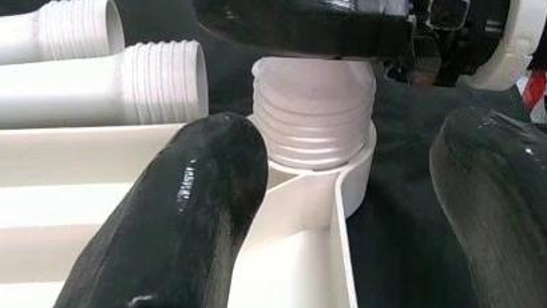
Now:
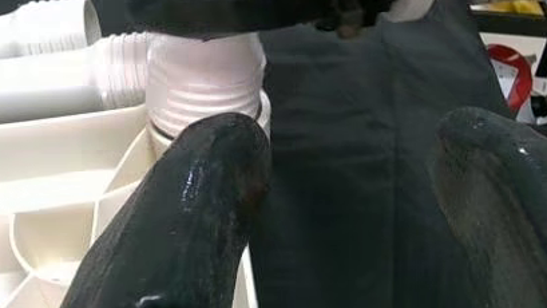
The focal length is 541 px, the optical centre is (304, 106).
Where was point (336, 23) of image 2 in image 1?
moved
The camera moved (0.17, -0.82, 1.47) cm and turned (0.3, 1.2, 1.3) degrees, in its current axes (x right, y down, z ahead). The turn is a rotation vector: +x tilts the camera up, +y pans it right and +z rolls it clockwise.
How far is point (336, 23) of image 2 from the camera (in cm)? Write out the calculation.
Same point in image 1: it moved, so can't triangulate
Depth ≈ 20.9 cm
